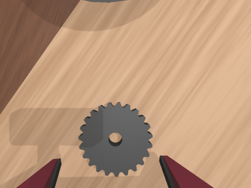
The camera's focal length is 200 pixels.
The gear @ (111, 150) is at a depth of 0.148 metres.
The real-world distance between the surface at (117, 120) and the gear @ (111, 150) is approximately 0.023 metres.
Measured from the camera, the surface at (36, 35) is 0.163 metres away.
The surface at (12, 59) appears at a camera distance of 0.161 metres.
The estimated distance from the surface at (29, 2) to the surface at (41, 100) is 0.085 metres.
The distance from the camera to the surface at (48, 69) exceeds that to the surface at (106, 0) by 0.039 metres.
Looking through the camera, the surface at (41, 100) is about 0.159 metres away.
